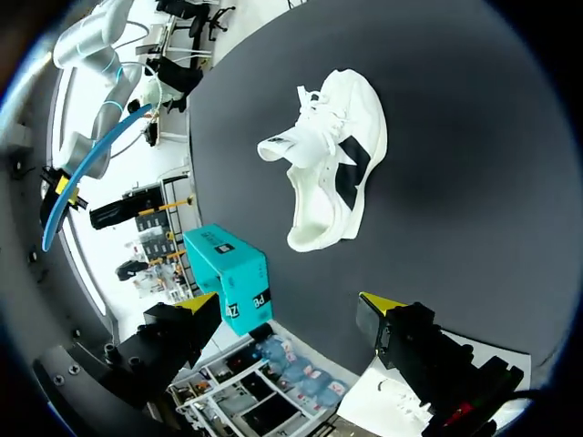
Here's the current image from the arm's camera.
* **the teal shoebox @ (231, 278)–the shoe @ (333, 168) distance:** 0.411 metres
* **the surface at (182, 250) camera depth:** 2.567 metres
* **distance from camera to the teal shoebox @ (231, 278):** 0.502 metres
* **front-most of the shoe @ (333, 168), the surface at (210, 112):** the shoe @ (333, 168)
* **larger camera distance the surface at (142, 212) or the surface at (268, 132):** the surface at (142, 212)
